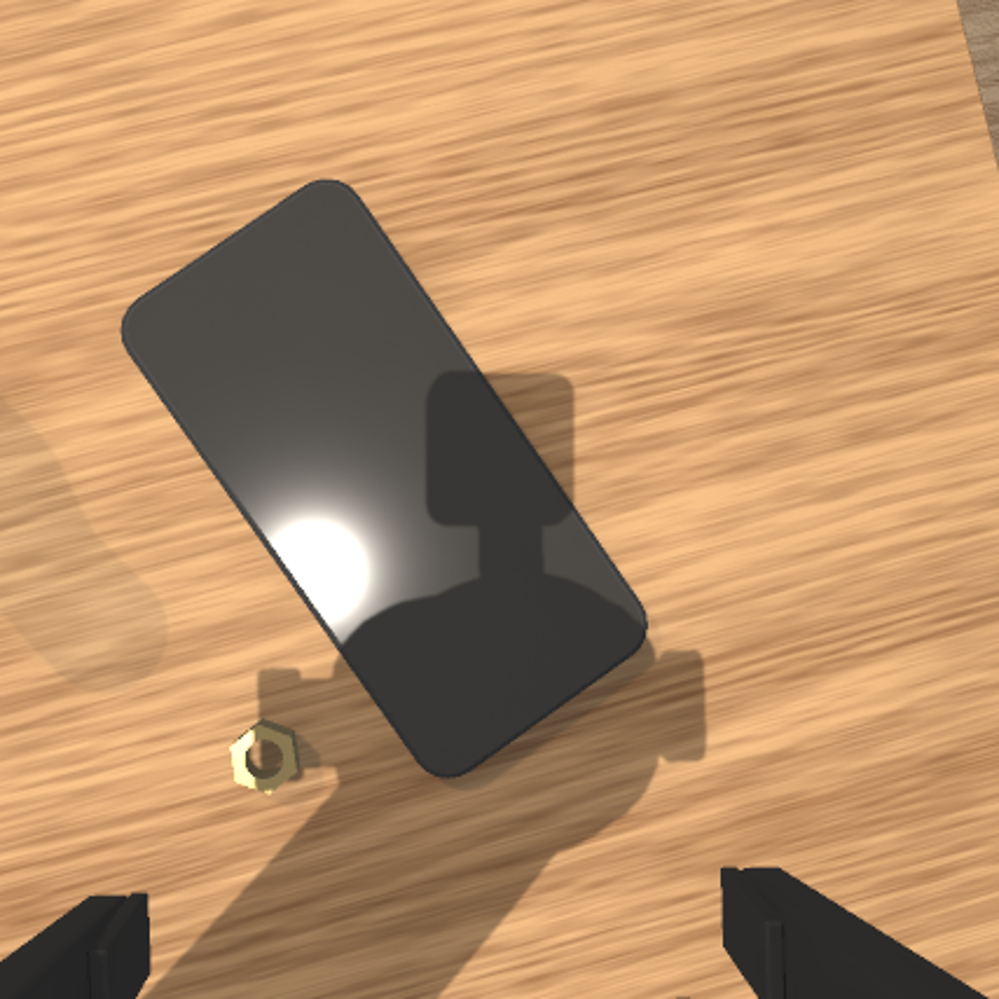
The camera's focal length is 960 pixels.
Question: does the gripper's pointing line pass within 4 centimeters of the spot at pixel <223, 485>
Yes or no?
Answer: no

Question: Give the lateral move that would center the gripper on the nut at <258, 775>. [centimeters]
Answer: About 4.5 centimeters to the left, I think.

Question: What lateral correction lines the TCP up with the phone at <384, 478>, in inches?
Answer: Just about 0.5 inches to the left.

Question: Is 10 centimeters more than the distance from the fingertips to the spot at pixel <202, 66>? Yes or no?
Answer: no

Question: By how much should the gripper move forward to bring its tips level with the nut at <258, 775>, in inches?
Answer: The nut at <258, 775> is 4.7 inches ahead.

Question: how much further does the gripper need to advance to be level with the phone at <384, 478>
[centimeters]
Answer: The phone at <384, 478> is 11.9 centimeters ahead.

